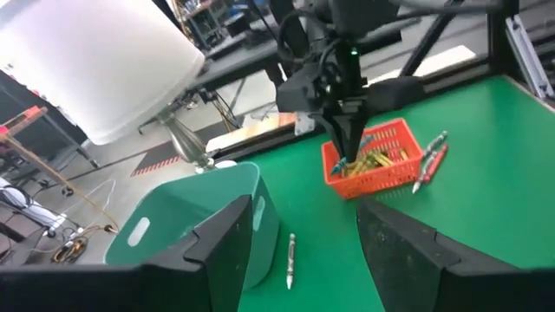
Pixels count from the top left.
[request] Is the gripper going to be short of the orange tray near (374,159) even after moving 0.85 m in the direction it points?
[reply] no
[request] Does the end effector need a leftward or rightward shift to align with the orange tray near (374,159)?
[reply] right
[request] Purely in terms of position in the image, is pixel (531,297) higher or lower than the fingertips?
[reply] lower
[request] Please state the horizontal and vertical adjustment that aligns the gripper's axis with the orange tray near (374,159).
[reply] right 0.159 m, down 0.120 m
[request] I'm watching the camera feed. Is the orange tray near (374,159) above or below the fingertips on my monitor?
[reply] above
